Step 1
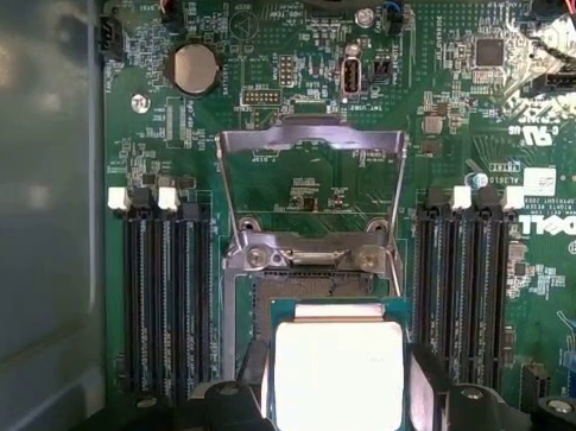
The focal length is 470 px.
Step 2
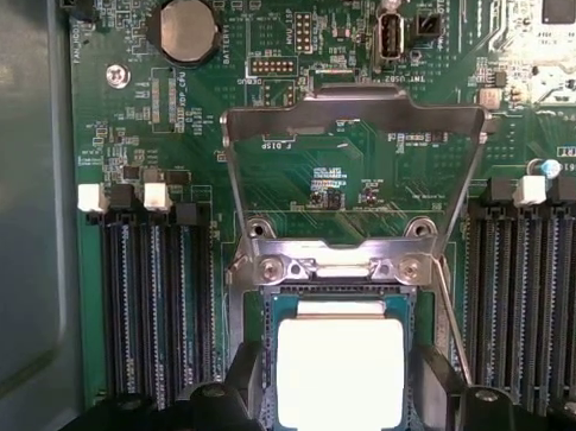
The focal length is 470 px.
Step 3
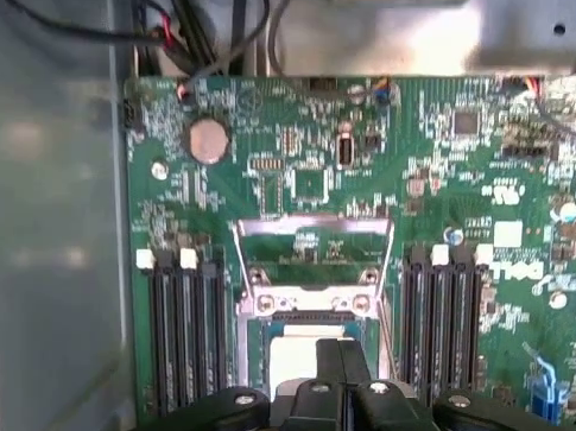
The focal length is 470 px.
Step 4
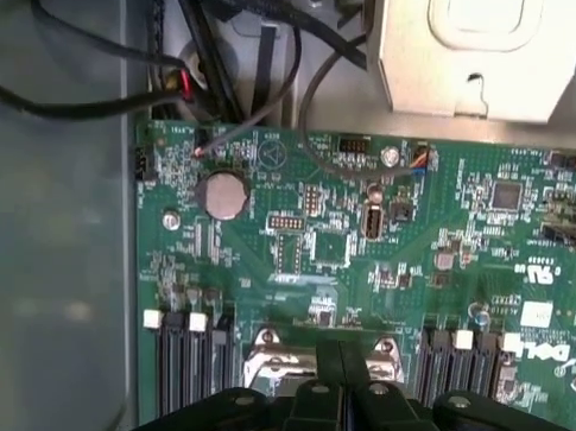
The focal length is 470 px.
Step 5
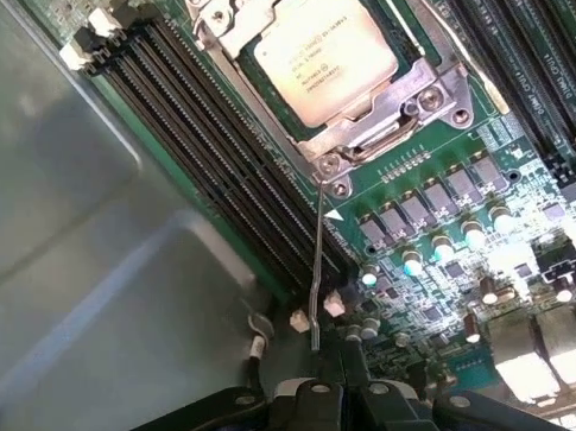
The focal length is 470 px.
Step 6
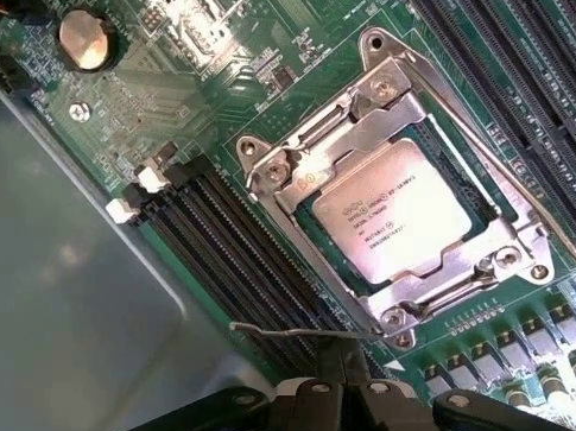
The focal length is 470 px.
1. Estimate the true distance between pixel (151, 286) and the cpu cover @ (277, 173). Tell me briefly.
Around 7.1 centimeters, point to point.
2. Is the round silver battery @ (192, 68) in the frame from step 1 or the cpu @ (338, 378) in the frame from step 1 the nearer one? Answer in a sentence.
That would be the cpu.
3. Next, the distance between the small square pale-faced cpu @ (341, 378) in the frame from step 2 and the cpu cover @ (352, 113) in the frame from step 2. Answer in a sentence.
That's roughly 9.1 centimeters.
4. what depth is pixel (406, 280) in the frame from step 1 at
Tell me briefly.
Estimated at 19.5 centimeters.
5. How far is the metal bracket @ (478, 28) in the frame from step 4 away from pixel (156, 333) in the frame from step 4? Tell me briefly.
Approximately 18.0 centimeters.
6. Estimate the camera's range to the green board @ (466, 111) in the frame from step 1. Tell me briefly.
Roughly 19.2 centimeters.
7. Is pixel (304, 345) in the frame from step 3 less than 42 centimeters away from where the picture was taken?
Yes.
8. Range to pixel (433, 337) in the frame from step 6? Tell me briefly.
Looks like 17.6 centimeters.
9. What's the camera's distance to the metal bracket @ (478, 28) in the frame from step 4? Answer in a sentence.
The camera is 11.1 centimeters from the metal bracket @ (478, 28) in the frame from step 4.
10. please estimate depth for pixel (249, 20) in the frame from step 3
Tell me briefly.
23.4 centimeters.
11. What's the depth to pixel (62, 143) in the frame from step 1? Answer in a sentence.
Its depth is about 17.7 centimeters.
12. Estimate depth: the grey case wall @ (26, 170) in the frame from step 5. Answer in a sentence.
It's about 16.2 centimeters away.
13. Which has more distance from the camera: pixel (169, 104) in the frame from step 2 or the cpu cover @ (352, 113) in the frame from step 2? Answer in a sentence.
Pixel (169, 104) in the frame from step 2 lies farther out.
